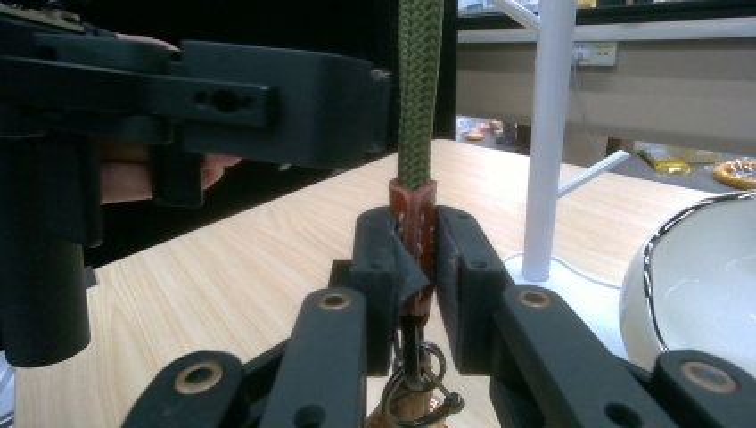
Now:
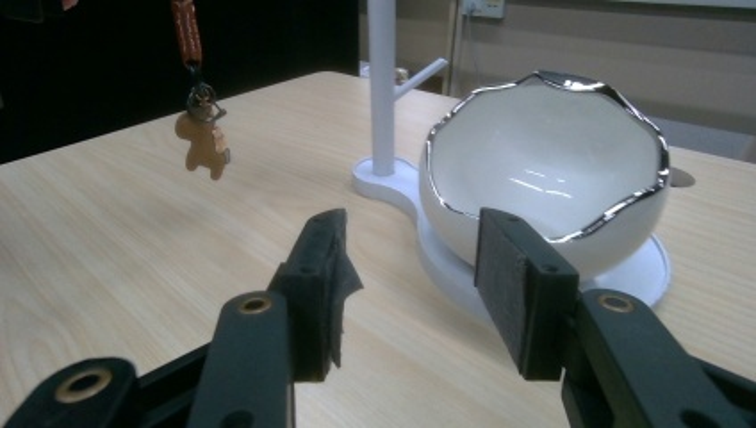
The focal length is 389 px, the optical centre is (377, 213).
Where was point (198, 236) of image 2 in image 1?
hidden
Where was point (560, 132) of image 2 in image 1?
out of view
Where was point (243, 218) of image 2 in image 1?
hidden
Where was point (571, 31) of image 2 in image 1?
[704, 73]
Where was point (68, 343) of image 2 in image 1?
out of view
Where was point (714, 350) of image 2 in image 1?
out of view
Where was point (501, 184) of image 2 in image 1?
[736, 321]
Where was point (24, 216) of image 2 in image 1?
[164, 309]
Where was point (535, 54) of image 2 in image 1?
[657, 101]
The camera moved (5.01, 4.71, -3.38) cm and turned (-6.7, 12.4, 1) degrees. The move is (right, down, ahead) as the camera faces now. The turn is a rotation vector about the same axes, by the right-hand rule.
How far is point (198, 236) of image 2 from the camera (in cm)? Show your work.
In image 1: hidden, so can't triangulate
Estimated depth ≈ 30.1 cm
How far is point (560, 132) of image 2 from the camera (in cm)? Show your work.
In image 1: out of view, so can't triangulate
Estimated depth ≈ 25.5 cm
